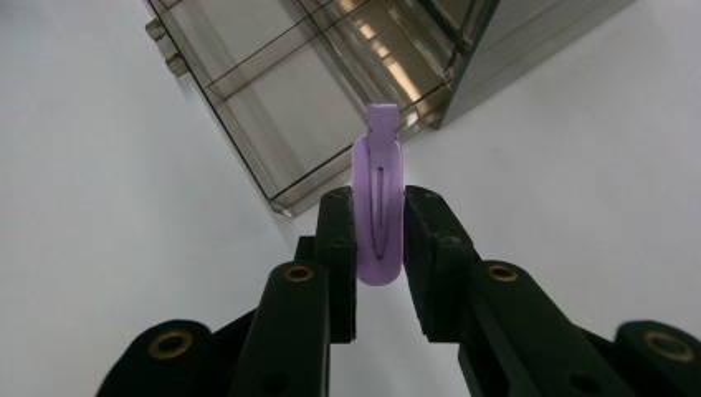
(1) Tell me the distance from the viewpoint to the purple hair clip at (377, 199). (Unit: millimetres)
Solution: I'd say 95 millimetres.
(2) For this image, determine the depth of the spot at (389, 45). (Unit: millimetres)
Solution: 195 millimetres or so.
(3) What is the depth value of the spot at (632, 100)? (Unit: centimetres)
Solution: Looks like 18.0 centimetres.
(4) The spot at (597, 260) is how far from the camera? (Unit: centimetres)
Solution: It's roughly 17.0 centimetres from the lens.
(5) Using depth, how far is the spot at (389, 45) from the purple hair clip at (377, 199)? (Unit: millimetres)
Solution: Roughly 131 millimetres in a straight line.
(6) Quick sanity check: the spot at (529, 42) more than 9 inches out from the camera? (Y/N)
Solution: N.
